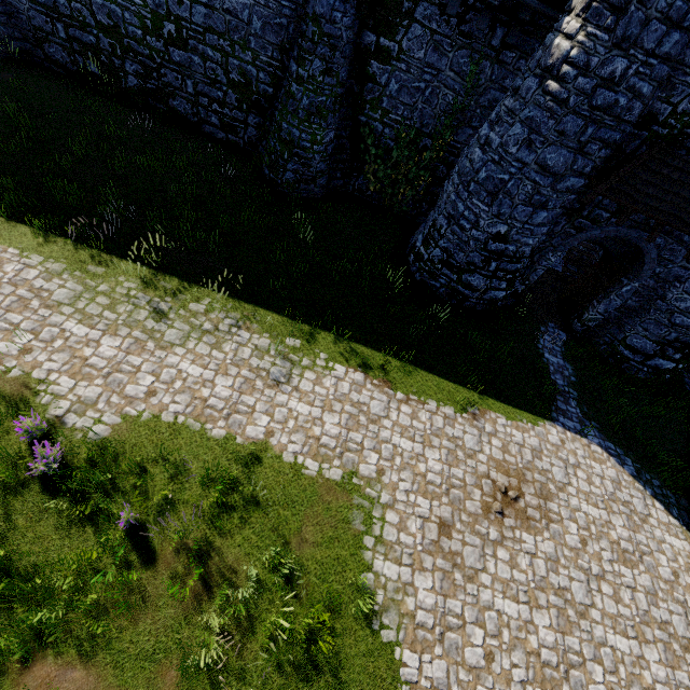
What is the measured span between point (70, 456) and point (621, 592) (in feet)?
41.2

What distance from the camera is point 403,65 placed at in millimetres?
11555

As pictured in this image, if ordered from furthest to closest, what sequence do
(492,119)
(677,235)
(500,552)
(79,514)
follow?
(677,235) → (492,119) → (500,552) → (79,514)

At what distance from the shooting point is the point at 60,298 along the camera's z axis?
8.41 metres

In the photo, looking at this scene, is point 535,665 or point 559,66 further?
point 559,66

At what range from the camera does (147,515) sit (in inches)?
253

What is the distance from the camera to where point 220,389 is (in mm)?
8242

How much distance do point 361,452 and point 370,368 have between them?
2.47 metres

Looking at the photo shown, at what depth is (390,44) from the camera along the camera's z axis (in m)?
11.2

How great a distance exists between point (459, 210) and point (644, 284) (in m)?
7.30

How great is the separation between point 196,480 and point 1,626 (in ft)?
10.4

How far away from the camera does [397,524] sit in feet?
25.0

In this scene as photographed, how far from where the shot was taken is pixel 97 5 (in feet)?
40.1

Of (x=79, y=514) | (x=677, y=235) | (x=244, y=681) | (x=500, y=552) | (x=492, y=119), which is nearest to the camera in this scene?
(x=244, y=681)

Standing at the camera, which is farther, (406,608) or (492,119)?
(492,119)

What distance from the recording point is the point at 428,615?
683cm

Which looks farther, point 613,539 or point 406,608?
point 613,539

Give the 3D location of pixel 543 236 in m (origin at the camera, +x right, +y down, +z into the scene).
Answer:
(6.58, -3.58, 11.41)

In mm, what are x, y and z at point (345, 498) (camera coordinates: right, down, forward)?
(12, 3396, 7625)

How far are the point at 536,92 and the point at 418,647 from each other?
12803mm

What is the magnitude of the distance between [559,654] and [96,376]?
11396 millimetres

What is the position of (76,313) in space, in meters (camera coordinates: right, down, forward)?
(-6.48, -0.77, 8.31)

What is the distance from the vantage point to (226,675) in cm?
555
